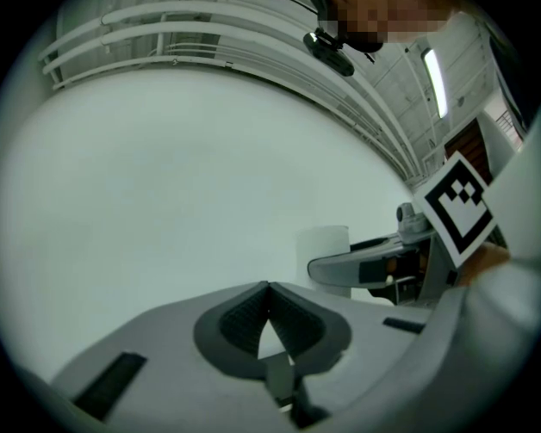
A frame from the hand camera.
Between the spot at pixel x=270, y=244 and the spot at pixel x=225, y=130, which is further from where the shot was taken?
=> the spot at pixel x=225, y=130
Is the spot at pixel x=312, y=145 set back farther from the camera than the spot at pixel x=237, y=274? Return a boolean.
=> true
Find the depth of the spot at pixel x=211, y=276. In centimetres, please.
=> 16.6 cm
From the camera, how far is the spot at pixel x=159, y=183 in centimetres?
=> 18.7 cm
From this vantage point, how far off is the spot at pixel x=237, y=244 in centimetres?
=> 20.3 cm
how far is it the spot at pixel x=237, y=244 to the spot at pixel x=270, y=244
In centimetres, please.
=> 5.8 cm
